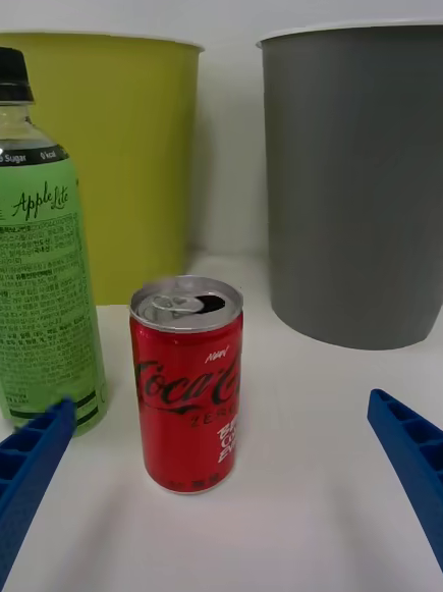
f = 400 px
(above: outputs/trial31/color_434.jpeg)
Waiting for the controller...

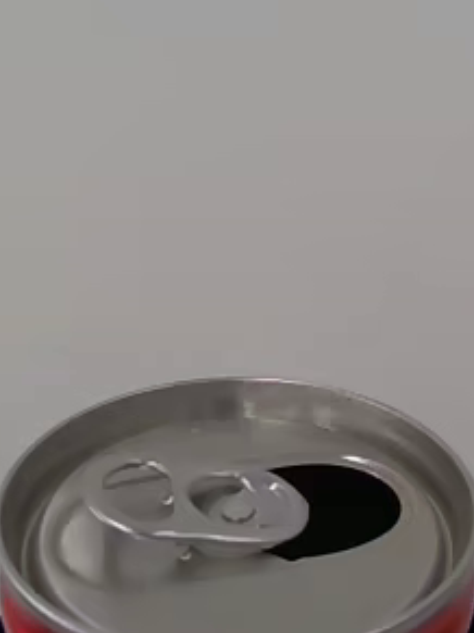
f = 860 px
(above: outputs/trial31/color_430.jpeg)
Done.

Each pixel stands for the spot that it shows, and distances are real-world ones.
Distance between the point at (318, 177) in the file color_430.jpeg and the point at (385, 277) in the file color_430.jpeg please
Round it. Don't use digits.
Four centimetres.
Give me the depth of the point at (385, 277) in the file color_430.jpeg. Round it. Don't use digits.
Thirty centimetres.
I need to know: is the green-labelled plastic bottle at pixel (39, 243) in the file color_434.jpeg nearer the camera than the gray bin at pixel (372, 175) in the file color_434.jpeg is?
Yes.
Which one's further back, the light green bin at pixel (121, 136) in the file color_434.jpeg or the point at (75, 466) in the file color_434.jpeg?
The light green bin at pixel (121, 136) in the file color_434.jpeg.
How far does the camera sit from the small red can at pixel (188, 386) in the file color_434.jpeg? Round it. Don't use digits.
Eighteen centimetres.
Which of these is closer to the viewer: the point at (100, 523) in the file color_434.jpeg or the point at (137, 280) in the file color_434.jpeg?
The point at (100, 523) in the file color_434.jpeg.
